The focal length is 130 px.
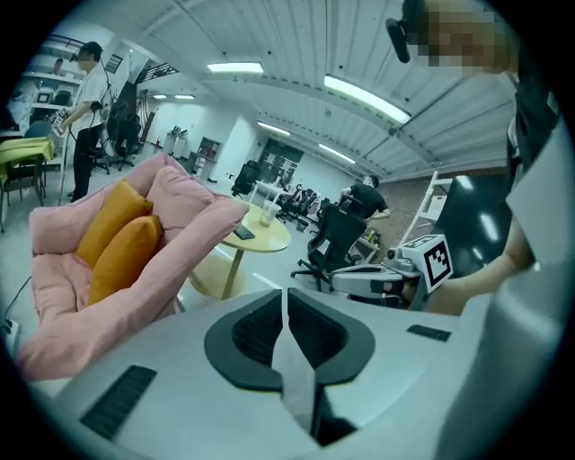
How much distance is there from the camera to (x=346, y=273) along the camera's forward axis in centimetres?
17.1

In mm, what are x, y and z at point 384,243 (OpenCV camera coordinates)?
(2022, 353, 2433)

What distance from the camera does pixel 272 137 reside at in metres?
4.352

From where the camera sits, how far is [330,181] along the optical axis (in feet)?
13.943

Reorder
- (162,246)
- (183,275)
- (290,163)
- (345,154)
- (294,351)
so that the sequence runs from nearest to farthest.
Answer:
(183,275), (162,246), (294,351), (345,154), (290,163)

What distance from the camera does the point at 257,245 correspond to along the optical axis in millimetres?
493

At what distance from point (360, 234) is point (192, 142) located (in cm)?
523.1

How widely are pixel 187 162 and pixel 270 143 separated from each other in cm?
286.8

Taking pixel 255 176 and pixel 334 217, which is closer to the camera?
pixel 334 217

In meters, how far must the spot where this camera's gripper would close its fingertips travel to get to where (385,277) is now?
0.127

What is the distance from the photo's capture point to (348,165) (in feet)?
13.199

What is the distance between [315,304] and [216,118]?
5264mm

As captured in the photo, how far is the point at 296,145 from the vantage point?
4.205 meters

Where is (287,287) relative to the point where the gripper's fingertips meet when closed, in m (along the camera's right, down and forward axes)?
(0.002, 0.616, 1.295)

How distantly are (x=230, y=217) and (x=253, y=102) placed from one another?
178.21 inches

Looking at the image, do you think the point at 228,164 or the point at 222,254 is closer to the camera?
the point at 222,254

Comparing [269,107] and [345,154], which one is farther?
[345,154]

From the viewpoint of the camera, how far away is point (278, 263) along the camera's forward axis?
177.6 cm

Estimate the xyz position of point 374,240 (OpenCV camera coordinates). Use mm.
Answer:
(1860, 285, 2562)

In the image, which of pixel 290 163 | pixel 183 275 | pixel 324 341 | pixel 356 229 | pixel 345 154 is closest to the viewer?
pixel 324 341

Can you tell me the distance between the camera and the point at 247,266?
143.2cm

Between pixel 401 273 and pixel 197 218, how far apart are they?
1.340 ft

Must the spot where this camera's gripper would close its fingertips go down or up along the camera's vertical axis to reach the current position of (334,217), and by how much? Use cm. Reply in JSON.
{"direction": "up", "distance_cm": 14.7}

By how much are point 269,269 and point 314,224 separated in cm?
315.4

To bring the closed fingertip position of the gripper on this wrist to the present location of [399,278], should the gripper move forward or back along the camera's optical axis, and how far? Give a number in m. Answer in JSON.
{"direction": "forward", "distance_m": 0.030}

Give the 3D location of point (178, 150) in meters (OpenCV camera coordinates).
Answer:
(-3.503, -2.490, 3.365)

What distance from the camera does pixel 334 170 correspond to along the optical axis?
4.130 m
